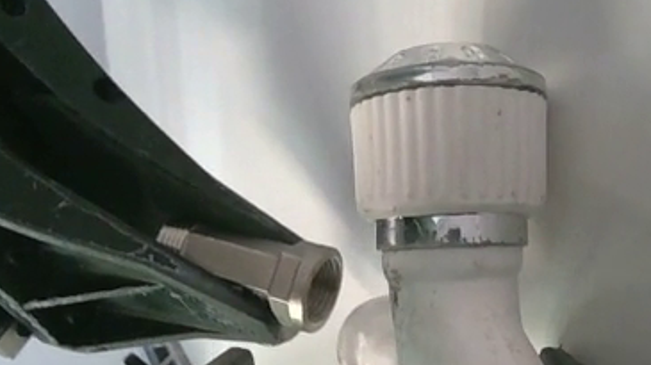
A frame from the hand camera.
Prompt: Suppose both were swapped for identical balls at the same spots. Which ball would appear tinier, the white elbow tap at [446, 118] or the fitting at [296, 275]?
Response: the fitting

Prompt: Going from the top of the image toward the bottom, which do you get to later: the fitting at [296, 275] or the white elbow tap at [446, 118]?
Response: the fitting

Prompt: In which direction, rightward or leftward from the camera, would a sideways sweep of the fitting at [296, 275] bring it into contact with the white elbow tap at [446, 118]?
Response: rightward

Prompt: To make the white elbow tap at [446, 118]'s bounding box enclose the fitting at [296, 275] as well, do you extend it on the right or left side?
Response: left

